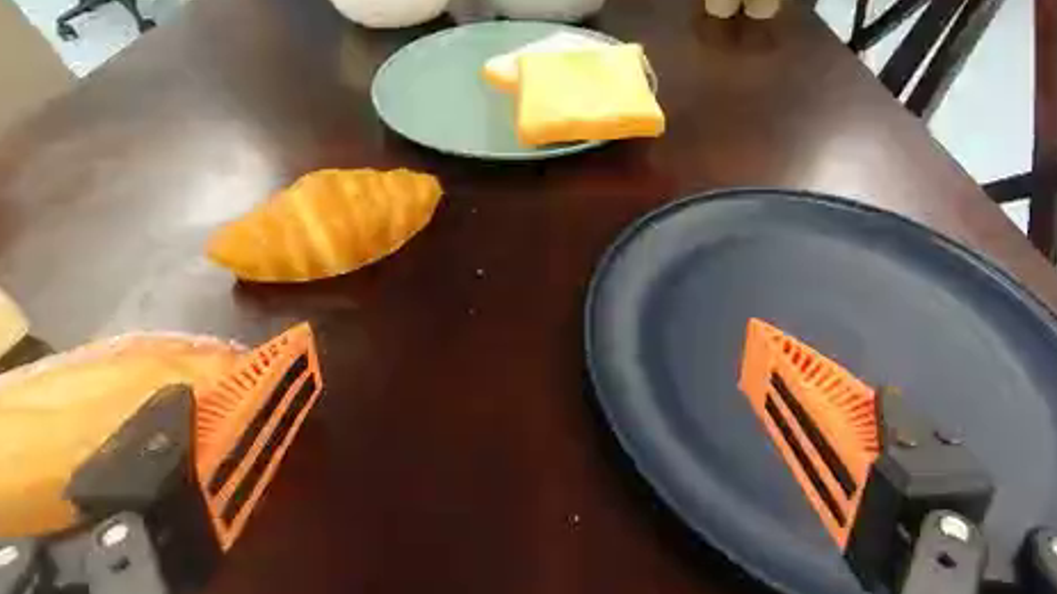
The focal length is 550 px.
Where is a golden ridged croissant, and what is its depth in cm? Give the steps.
Pixel: (329, 227)
Opposite edges: (211, 258), (441, 189)
Size in pixels = sqrt((441 - 211)**2 + (258 - 189)**2) = 240 px
True size ~ 14.4 cm
Distance = focal length * true size / size in pixels = 550 * 14.4 / 240 = 33.0 cm
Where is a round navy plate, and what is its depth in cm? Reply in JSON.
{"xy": [807, 254], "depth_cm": 34.1}
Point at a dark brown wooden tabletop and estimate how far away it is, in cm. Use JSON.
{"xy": [462, 572], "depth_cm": 21.2}
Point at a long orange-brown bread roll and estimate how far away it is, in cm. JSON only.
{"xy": [42, 448], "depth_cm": 19.2}
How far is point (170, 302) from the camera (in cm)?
32.2
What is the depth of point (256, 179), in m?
0.417
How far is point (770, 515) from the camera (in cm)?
21.9
